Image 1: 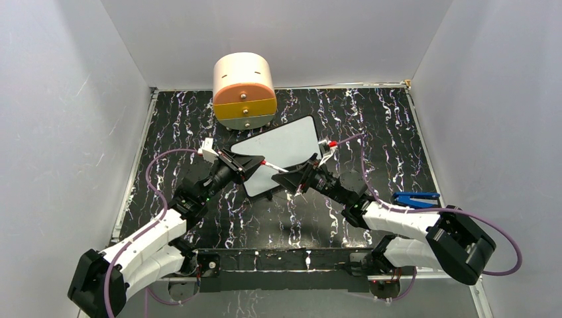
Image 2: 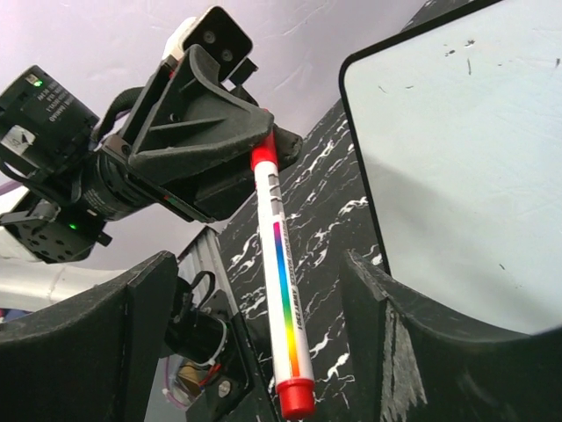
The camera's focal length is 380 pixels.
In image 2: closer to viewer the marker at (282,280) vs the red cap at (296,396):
the red cap
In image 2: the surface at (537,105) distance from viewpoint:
18.2cm
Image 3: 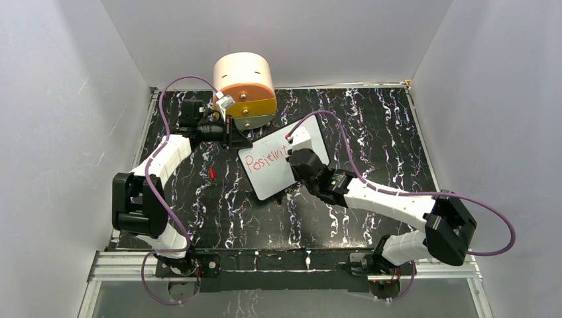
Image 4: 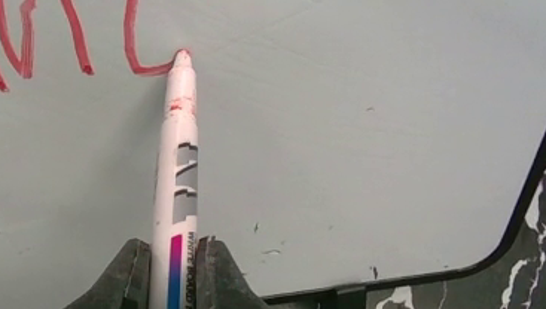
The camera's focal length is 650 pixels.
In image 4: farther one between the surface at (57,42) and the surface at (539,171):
the surface at (539,171)
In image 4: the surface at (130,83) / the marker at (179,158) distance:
4.2cm
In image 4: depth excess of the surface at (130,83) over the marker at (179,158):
3.1cm
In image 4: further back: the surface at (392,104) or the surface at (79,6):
the surface at (392,104)
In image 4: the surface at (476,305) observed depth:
31.2cm
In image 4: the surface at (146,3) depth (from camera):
16.9cm
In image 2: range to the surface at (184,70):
23.2cm
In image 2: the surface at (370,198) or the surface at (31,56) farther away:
the surface at (31,56)
